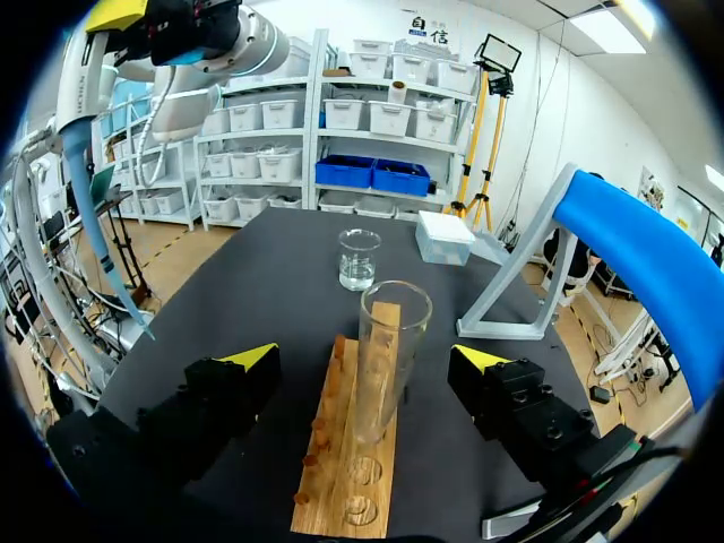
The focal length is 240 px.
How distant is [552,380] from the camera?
240 millimetres

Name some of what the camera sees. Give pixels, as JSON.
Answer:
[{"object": "tube", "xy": [390, 341]}, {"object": "beaker", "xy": [359, 259]}]

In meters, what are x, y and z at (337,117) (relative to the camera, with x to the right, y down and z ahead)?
(-0.211, -1.069, 1.486)

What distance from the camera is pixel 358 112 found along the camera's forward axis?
1.462 metres

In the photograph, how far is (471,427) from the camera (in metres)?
0.201

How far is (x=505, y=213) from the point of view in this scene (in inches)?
86.90

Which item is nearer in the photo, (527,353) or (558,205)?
(558,205)

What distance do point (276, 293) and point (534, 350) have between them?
425 mm

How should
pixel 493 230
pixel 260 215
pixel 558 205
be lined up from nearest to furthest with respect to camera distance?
pixel 558 205, pixel 260 215, pixel 493 230

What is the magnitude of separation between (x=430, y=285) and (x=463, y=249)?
12.0 cm

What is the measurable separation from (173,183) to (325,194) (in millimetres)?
1722

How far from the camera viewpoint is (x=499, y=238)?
2.359 m

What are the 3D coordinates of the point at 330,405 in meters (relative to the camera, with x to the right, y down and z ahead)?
(-0.036, 0.141, 0.208)

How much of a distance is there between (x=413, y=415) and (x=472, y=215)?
229.8 centimetres

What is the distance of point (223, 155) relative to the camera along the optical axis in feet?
5.539

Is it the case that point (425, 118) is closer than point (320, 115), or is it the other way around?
point (425, 118)

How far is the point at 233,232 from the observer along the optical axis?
2060mm

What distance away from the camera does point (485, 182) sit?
166.7 cm
